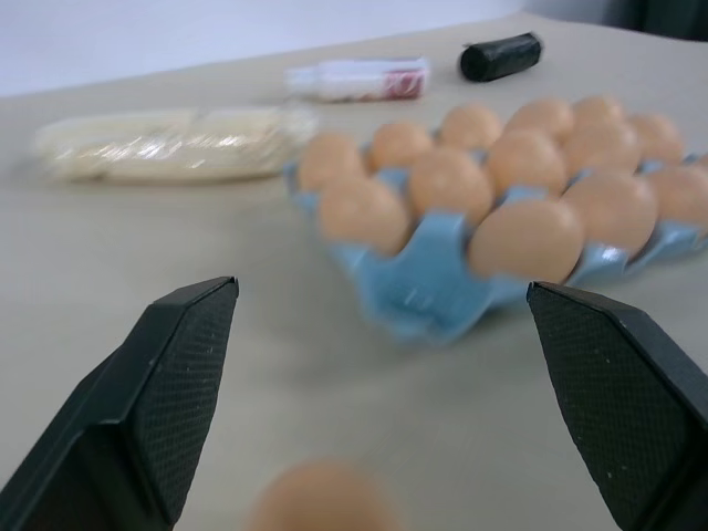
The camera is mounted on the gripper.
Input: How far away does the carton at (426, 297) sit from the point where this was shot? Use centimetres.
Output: Around 17.5 cm
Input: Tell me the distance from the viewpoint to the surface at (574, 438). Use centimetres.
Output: Around 8.2 cm
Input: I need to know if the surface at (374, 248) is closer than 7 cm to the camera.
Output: No
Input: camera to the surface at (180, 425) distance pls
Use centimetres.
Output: Around 6.9 cm
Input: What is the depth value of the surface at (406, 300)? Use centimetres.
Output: Around 17.7 cm
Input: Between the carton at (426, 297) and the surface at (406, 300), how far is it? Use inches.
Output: Around 0.3 in
